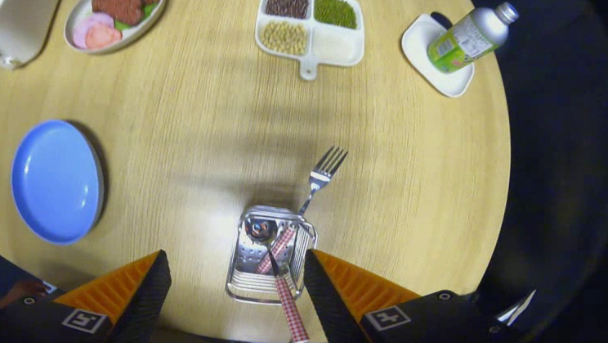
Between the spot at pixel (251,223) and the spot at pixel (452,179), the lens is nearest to the spot at pixel (251,223).
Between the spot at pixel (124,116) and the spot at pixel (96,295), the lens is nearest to the spot at pixel (96,295).
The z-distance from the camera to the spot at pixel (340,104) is 13.4 inches.
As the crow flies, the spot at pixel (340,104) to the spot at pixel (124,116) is 11.7 inches.
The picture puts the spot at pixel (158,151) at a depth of 12.0 inches.
